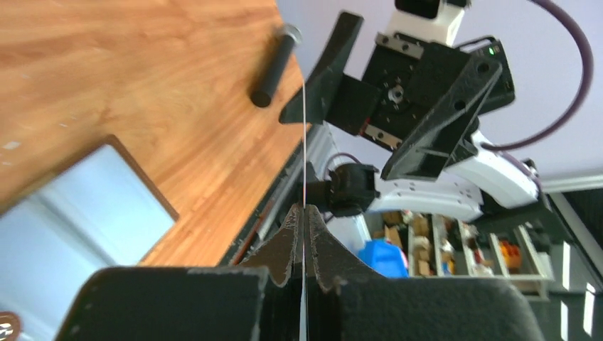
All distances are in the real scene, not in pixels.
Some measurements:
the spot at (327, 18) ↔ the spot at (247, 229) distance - 50.6 cm.
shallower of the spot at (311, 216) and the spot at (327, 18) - The spot at (311, 216).
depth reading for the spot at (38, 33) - 23.9 cm.
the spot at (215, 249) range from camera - 37.5 cm.
